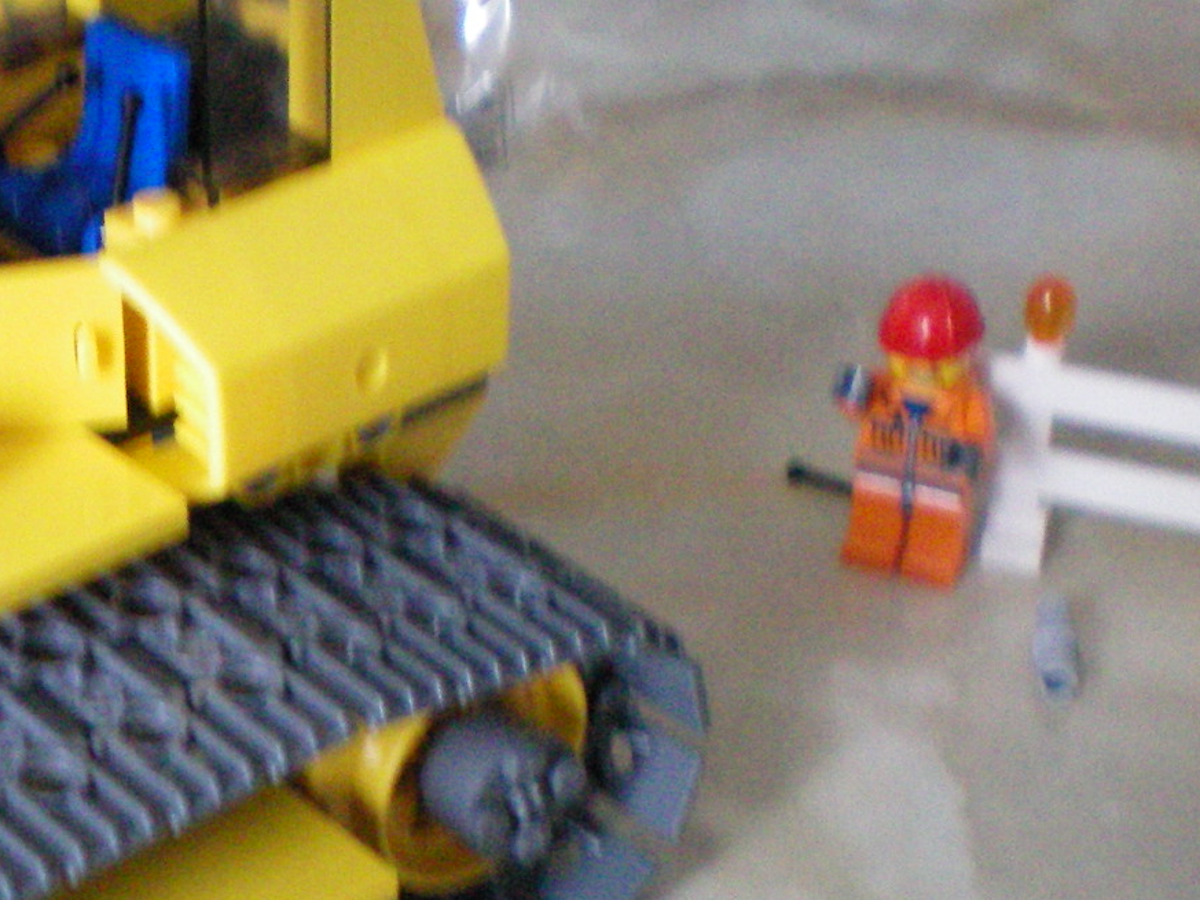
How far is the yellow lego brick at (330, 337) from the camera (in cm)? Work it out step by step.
Endpoints: (146, 372), (508, 260)
True size ≈ 4.0 cm
Size in the image = √((508 - 146)² + (372 - 260)²) = 379 px
Focal length ≈ 3090 px
Distance = focal length · true size / size in the image = 3090 · 4.0 / 379 = 32.6 cm
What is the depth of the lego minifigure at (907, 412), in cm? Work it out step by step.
Endpoints: (922, 275), (930, 583)
True size ≈ 4.0 cm
Size in the image = √((930 - 922)² + (583 - 275)²) = 308 px
Distance = focal length · true size / size in the image = 3090 · 4.0 / 308 = 40.1 cm
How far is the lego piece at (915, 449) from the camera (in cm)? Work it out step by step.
Endpoints: (925, 275), (932, 584)
True size ≈ 4.0 cm
Size in the image = √((932 - 925)² + (584 - 275)²) = 309 px
Distance = focal length · true size / size in the image = 3090 · 4.0 / 309 = 40.0 cm
